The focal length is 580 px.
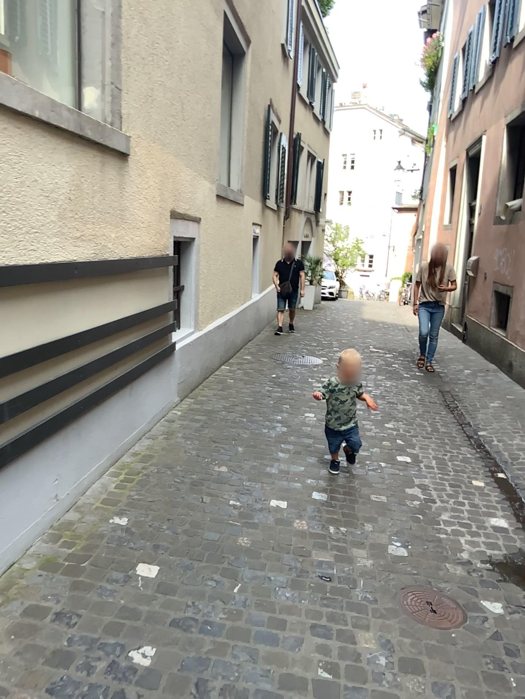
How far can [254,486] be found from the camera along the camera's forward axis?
11.6 feet

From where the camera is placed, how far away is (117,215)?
11.3 ft

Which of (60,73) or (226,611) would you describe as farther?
(60,73)

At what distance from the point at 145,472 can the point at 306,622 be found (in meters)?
1.57

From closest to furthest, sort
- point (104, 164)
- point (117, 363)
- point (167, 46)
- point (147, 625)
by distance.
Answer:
point (147, 625)
point (104, 164)
point (117, 363)
point (167, 46)

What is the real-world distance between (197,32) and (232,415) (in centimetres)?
324

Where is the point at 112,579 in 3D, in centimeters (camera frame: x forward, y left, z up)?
(240, 62, -98)

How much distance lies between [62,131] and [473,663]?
9.23 ft

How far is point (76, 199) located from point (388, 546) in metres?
2.37

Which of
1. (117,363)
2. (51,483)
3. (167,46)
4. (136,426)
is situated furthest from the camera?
(167,46)

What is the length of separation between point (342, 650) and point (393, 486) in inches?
68.0

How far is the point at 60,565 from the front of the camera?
2441mm

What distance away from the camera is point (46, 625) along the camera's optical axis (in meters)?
2.07

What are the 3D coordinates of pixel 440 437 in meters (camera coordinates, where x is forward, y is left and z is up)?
(4.84, -1.49, -0.79)

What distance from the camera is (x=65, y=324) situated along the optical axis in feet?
9.39

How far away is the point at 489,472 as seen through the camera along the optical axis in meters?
4.12

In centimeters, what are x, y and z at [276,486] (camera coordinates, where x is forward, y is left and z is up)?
(357, -9, -89)

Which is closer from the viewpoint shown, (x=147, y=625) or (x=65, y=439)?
(x=147, y=625)

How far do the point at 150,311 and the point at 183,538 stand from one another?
1.84 metres

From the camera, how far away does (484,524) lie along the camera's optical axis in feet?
11.0

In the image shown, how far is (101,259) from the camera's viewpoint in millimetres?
3236

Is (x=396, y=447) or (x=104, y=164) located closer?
(x=104, y=164)

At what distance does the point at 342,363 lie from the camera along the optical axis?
380cm
